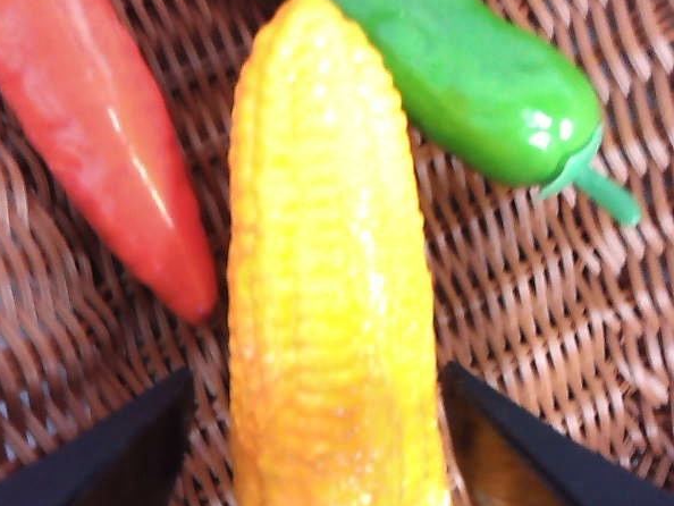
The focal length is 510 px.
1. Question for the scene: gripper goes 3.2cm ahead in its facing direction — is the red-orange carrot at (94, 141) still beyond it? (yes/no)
no
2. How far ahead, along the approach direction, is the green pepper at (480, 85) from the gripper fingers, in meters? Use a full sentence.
Ignoring sideways offset, the green pepper at (480, 85) is ahead of the fingertips along the gripper's pointing direction by 0.021m.
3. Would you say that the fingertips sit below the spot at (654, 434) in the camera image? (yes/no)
No.
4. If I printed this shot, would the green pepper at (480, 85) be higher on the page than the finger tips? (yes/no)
Yes.
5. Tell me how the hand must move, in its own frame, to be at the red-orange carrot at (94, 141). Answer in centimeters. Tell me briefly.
You'd move 5.3cm to the left, 5.3cm up and 1.8cm forward.
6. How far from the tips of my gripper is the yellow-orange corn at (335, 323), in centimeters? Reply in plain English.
Straight-line range from the fingertips to the yellow-orange corn at (335, 323): 2.6cm.
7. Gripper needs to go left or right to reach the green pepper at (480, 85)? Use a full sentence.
The side of the gripper that the green pepper at (480, 85) is on is the right.
